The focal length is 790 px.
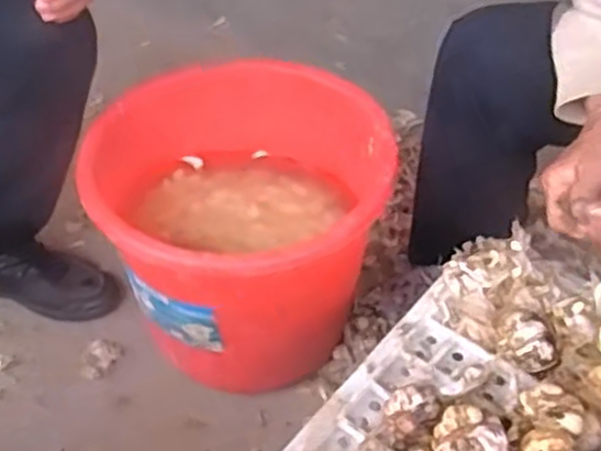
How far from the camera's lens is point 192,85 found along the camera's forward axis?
99.9 centimetres

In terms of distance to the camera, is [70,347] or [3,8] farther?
[70,347]

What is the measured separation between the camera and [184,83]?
998 millimetres

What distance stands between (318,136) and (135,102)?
0.240m

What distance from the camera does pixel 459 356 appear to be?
683 mm

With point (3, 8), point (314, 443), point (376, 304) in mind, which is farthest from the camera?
point (376, 304)

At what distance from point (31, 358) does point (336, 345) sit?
402mm

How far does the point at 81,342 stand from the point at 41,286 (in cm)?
9.4

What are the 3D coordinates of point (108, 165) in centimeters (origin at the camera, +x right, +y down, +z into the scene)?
(-21.9, -6.8, 87.9)

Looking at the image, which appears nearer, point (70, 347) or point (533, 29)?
point (533, 29)

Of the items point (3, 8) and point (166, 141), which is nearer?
point (3, 8)

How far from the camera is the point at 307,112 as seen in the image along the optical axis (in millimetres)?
1006

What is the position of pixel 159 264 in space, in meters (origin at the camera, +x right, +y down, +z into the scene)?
(-0.143, 0.039, 0.788)

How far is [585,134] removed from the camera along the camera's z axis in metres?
0.702

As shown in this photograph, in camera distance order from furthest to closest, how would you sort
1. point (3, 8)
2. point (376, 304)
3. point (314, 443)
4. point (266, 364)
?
point (376, 304) → point (266, 364) → point (3, 8) → point (314, 443)

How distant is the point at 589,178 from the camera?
2.237ft

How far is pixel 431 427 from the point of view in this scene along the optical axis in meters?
0.592

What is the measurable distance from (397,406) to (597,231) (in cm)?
21.0

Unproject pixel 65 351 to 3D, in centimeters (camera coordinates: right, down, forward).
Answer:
(-31.4, 16.7, 103.2)

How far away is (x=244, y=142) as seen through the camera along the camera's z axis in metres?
1.043

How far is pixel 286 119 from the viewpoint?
101.9 cm

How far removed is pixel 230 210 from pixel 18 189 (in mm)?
266

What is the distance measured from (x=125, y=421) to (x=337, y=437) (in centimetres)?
43.4
